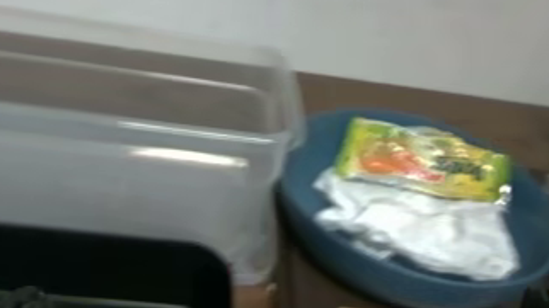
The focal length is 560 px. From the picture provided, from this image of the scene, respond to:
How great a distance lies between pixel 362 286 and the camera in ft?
1.124

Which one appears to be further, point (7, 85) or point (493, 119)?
point (493, 119)

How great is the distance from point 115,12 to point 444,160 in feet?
1.247

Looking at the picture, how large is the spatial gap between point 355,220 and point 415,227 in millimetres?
42

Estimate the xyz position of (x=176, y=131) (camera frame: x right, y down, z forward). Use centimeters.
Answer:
(-5.1, -1.2, 29.1)

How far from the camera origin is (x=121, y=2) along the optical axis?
59.1cm

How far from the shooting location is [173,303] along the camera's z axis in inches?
12.69

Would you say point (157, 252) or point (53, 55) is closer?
point (157, 252)

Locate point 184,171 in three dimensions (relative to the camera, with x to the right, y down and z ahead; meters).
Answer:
(-0.050, 0.009, 0.312)

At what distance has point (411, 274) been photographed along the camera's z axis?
31.2 centimetres

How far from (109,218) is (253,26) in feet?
1.128

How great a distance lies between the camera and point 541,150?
587 mm

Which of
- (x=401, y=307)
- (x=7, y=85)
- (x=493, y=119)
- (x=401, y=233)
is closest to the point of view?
(x=401, y=307)

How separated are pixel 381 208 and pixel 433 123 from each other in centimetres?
11.6

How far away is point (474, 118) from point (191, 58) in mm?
367

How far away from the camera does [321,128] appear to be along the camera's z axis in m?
0.452

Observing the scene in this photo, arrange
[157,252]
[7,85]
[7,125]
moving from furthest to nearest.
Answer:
1. [7,85]
2. [157,252]
3. [7,125]

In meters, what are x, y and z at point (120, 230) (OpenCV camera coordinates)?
(-0.093, 0.046, 0.340)

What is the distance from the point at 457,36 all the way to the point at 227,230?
0.423 metres

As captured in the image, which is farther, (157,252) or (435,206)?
(435,206)

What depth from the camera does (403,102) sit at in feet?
2.064

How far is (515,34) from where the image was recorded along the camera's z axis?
640 mm

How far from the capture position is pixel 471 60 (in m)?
0.654
